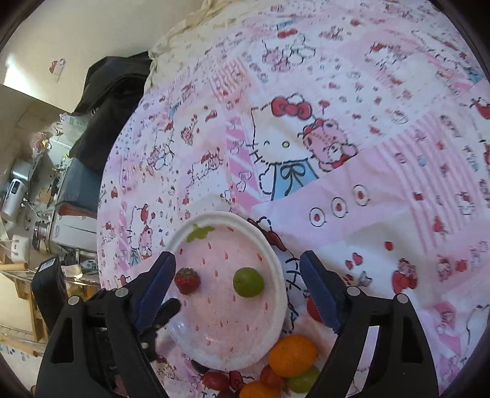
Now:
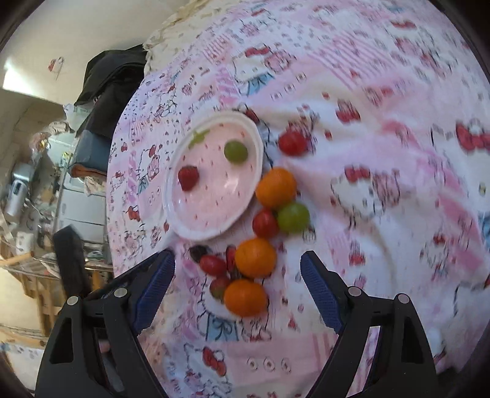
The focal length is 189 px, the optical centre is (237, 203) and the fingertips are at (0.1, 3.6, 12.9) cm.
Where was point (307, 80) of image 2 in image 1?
[369, 204]
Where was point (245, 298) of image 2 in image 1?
out of view
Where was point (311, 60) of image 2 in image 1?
[381, 165]
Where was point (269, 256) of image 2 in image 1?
out of view
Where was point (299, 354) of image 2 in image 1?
out of view
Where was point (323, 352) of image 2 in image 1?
out of view
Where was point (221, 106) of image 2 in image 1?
[231, 201]
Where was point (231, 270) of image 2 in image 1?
[234, 387]
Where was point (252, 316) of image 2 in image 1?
out of view
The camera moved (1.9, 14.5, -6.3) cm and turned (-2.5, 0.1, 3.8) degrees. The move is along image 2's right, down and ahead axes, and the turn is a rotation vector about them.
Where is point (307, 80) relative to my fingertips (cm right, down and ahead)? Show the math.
Same point in image 1: (369, 204)
Lens distortion: too large to triangulate
Depth ~ 18.9 cm
Right of the camera ~ 8.8 cm
Down from the camera ~ -15.6 cm
Offset = (right, down, depth) - fingertips = (8.8, -15.6, 18.9) - (0.1, 3.6, 12.9) = (8.7, -19.2, 6.0) cm
If I closed now, would that point be between the fingertips? no
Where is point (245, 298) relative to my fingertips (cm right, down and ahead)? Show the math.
Same point in image 1: out of view, so can't triangulate
Depth ~ 16.3 cm
Right of the camera ~ 0.7 cm
Down from the camera ~ 8.9 cm
Offset = (right, down, depth) - fingertips = (0.7, 8.9, 16.3) - (0.1, 3.6, 12.9) = (0.6, 5.3, 3.4) cm
If I closed now, would that point be between the fingertips? no
